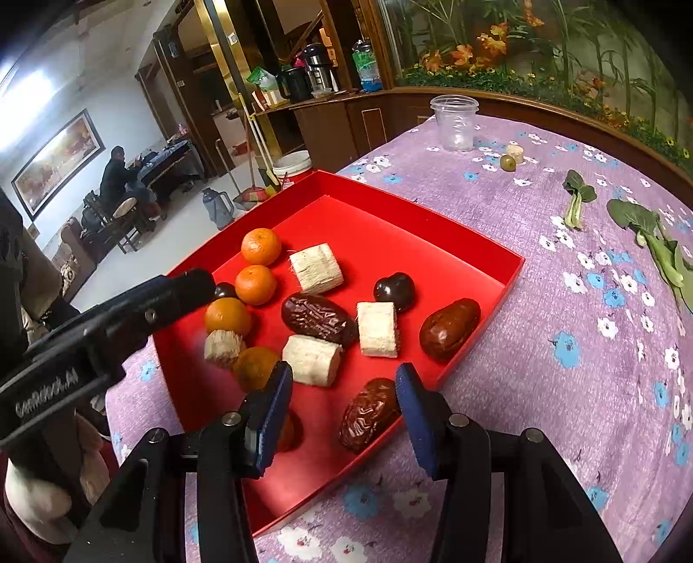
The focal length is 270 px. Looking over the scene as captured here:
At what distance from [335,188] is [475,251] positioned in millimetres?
166

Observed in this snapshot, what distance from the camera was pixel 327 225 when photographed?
261mm

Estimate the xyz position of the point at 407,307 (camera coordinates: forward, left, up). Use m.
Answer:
(0.177, -0.044, -0.006)

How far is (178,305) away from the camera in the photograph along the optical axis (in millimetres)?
100

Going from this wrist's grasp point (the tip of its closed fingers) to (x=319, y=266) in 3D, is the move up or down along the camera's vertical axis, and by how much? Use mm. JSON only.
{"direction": "up", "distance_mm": 59}

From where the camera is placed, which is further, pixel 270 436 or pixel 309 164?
pixel 309 164

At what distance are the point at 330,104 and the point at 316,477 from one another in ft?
4.966

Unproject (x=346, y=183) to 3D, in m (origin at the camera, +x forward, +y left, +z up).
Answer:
(0.255, -0.004, 0.118)

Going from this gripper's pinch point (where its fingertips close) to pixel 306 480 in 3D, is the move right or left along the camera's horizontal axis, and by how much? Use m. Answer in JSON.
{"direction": "left", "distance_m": 0.022}

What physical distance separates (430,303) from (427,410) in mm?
117

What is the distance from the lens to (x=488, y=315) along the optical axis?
0.132m

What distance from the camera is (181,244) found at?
2079 millimetres

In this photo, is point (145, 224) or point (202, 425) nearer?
point (202, 425)

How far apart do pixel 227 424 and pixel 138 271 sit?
2.844 metres

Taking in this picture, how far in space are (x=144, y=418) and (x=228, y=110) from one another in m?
4.969

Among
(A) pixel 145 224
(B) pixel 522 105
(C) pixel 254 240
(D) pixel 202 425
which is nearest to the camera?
(D) pixel 202 425

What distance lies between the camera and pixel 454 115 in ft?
0.978

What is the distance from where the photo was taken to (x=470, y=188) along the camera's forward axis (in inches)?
10.58

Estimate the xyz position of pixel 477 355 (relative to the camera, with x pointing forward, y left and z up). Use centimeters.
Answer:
(15.4, -8.7, -3.6)

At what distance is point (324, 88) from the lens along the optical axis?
1.251 meters

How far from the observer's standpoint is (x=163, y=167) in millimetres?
2509

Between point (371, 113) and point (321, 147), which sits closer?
point (371, 113)

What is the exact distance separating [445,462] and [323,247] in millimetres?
161

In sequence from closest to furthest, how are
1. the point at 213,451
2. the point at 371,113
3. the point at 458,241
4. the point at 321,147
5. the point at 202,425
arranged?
the point at 213,451 → the point at 202,425 → the point at 458,241 → the point at 371,113 → the point at 321,147

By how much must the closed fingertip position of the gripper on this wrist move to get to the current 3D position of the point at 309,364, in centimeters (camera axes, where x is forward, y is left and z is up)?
(1.7, 1.9, -0.1)

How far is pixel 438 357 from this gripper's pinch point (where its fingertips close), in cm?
5.6

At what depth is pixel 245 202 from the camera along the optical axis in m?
2.074
